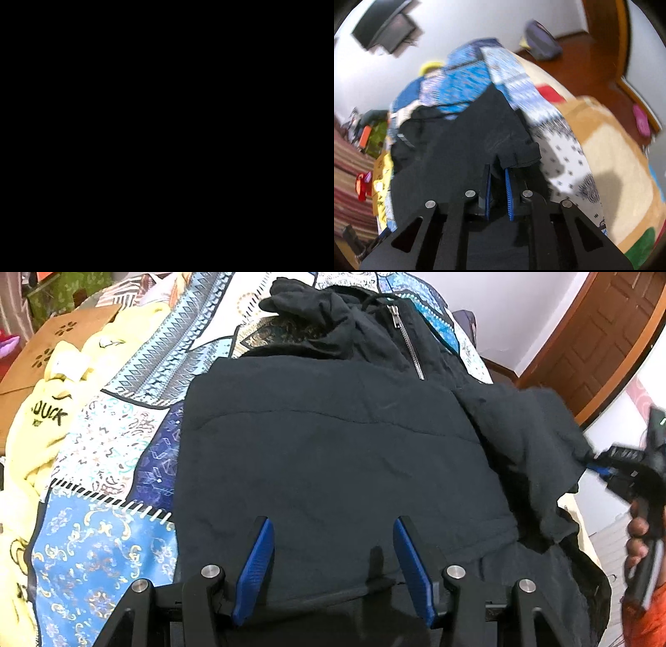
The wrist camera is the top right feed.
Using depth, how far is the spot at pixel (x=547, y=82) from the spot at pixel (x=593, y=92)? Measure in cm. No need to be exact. 69 cm
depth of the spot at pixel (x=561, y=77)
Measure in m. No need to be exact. 0.91 m
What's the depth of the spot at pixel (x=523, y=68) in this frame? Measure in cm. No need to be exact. 42 cm
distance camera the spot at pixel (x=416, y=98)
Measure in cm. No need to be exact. 56 cm
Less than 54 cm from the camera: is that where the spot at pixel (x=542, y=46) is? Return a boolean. False
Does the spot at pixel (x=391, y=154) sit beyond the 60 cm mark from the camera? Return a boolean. False
